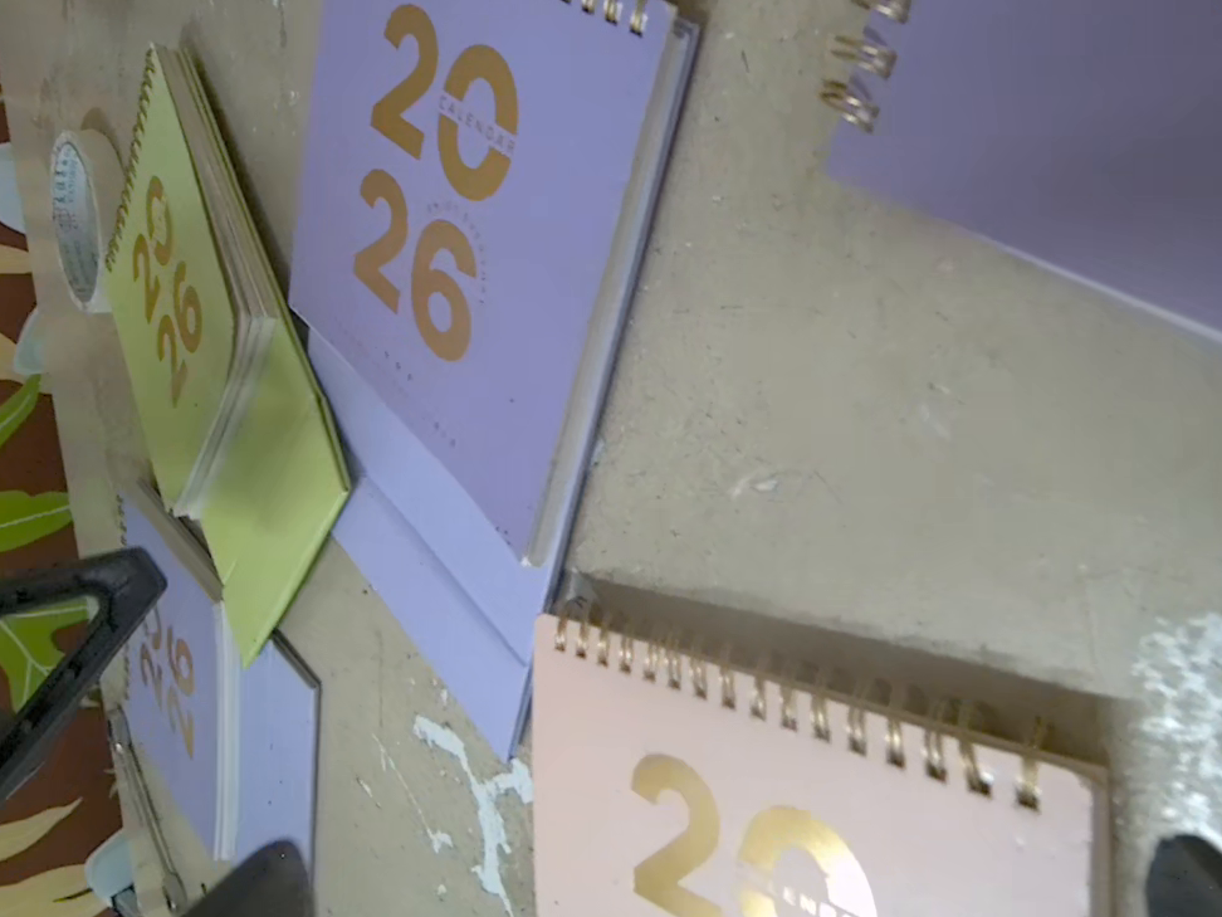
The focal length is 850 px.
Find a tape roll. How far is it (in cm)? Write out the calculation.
Position in the image: (81, 152)
Edge pixels: (75, 301), (87, 129)
Size in pixels = sqrt((87 - 75)^2 + (301 - 129)^2) = 172 px
Real size: about 9.7 cm
Distance from the camera = focal length * real size / size in pixels = 850 * 9.7 / 172 = 47.9 cm
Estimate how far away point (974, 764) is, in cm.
15.4
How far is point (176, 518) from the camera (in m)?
0.45
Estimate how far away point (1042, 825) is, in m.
0.15
